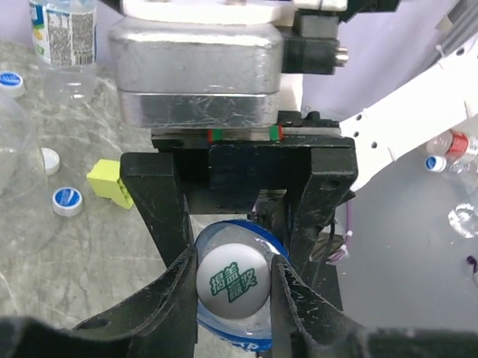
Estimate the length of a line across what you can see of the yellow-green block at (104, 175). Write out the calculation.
Real size ≈ 5.1 cm
Edge pixels: (99, 160), (114, 201)
Apparent size = √((114 − 99)² + (201 − 160)²) = 44 px
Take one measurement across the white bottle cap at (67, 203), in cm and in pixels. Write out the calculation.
Real size ≈ 3.3 cm
Edge pixels: (67, 187), (67, 216)
Apparent size = 216 − 187 = 29 px
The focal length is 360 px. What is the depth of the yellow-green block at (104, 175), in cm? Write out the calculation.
Depth = focal length × real size / apparent size = 360 × 5.1 / 44 = 41.7 cm
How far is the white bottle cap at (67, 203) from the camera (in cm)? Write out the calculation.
Depth = focal length × real size / apparent size = 360 × 3.3 / 29 = 41.0 cm
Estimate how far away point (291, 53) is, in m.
0.091
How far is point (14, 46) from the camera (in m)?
0.491
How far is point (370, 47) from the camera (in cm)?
59.9
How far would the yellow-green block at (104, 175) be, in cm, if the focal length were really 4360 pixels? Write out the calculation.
Depth = focal length × real size / apparent size = 4360 × 5.1 / 44 = 505.4 cm
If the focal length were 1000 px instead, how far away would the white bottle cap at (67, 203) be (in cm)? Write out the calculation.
Depth = focal length × real size / apparent size = 1000 × 3.3 / 29 = 113.8 cm
